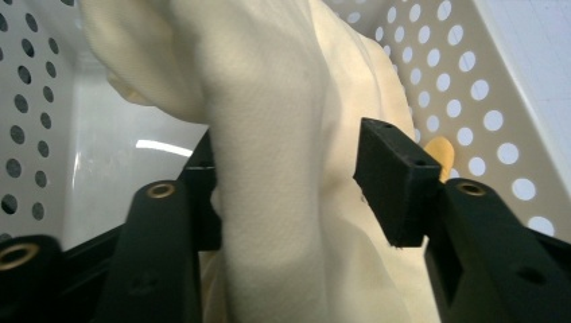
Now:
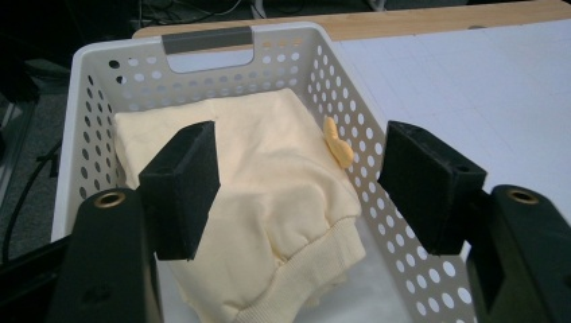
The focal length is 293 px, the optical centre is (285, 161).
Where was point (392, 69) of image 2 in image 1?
[497, 16]
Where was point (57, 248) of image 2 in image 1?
on the gripper
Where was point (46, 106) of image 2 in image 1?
out of view
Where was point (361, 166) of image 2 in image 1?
hidden
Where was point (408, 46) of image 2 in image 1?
out of view
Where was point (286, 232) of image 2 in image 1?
out of view
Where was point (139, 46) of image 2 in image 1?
out of view
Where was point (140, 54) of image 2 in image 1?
out of view
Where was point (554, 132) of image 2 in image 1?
out of view
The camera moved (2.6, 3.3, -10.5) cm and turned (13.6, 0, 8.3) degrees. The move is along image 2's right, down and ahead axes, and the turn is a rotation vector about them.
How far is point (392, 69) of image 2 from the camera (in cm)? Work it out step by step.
In image 1: (497, 16)
Lens distortion: small
Corrected for the turn = (497, 16) rotated by (-13.6, 0, -8.3) degrees = (461, 69)
Shift in x = 461 - 392 = 69 px
Pixels from centre = 461 - 285 = 176 px
Depth = (focal length * move right - pixels from centre * move ahead) / shift = (293 * 2.6 - 176 * (-10.5)) / 69 = (761.8 - (-1848)) / 69 = 2609.8 / 69 = 37.8 cm
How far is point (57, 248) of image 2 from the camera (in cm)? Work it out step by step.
In image 1: it moves with the camera, so can't triangulate
Estimated depth ≈ 6.6 cm
